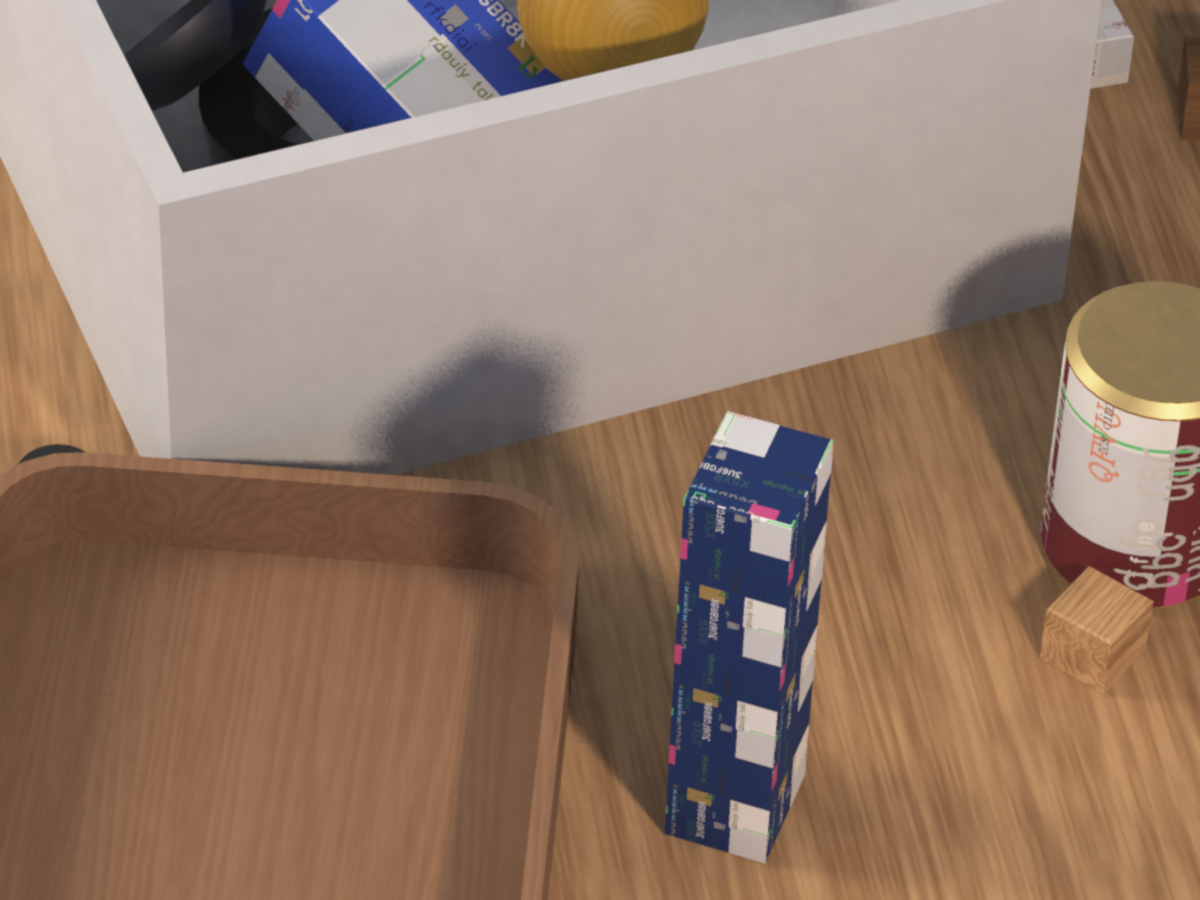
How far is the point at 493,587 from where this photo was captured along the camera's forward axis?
6.077 ft

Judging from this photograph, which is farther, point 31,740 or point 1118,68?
point 1118,68

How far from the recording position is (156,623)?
183.4cm

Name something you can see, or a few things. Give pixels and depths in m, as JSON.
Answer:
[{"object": "cube", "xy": [1096, 629], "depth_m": 1.810}, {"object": "box", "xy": [746, 634], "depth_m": 1.682}]

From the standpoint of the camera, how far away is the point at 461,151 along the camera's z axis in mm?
1792

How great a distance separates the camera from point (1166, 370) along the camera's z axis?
5.881 feet

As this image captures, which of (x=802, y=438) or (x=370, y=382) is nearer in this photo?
(x=802, y=438)

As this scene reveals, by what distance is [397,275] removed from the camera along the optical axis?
5.982 feet

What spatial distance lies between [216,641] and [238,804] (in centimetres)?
8.2

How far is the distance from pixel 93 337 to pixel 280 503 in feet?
0.447

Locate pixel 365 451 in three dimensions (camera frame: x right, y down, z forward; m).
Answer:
(-0.091, 0.001, 1.883)

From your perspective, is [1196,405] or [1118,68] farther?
[1118,68]

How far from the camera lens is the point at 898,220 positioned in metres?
1.909

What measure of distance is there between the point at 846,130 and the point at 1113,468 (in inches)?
6.75

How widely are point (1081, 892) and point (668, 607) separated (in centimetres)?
20.2

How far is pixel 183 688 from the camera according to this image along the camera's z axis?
1811 mm

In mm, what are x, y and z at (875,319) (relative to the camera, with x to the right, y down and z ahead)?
(110, -52, 1944)

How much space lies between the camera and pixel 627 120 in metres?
1.814
